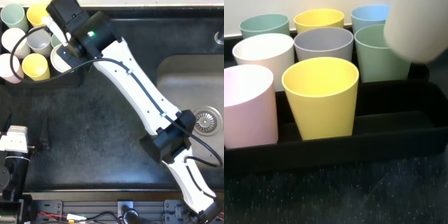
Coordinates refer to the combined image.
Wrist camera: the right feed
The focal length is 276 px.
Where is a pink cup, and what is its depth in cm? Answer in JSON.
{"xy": [236, 104], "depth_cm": 23.7}
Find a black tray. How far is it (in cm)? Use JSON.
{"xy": [408, 134], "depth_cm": 26.1}
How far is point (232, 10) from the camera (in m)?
0.47
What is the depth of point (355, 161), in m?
0.28
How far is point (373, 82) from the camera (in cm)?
31.7
